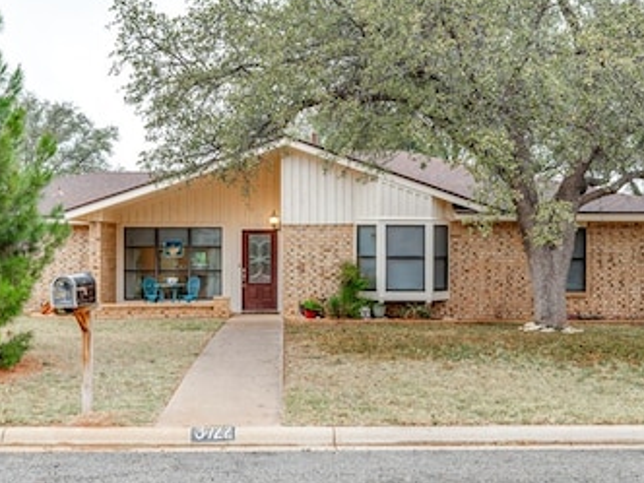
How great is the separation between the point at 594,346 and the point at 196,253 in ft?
35.8

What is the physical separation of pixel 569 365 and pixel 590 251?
882cm

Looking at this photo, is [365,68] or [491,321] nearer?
[365,68]

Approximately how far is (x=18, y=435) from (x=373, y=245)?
1211cm

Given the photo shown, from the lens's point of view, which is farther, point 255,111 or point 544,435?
point 255,111

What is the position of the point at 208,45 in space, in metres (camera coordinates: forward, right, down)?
(12.14, -1.83, -3.14)

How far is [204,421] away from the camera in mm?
6972

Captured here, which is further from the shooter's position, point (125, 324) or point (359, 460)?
point (125, 324)

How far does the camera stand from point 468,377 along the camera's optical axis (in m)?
9.40

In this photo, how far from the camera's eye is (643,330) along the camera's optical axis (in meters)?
15.3

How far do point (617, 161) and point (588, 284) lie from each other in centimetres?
737

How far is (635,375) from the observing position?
31.7ft

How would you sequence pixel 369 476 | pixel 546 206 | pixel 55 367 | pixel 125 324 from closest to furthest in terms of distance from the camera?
pixel 369 476, pixel 55 367, pixel 546 206, pixel 125 324

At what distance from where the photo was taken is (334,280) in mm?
17850

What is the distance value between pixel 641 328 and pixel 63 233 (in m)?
11.8

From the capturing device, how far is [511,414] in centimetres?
725

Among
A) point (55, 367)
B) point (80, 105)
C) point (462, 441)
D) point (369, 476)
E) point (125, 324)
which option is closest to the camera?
point (369, 476)

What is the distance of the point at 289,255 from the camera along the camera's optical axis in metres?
17.9

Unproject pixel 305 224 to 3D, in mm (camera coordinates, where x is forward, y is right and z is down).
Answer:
(17812, -395, -407)

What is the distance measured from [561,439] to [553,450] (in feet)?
1.13

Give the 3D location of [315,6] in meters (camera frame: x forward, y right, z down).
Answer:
(10.98, -0.10, -3.39)

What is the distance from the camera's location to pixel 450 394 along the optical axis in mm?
8229

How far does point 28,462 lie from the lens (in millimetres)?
5862
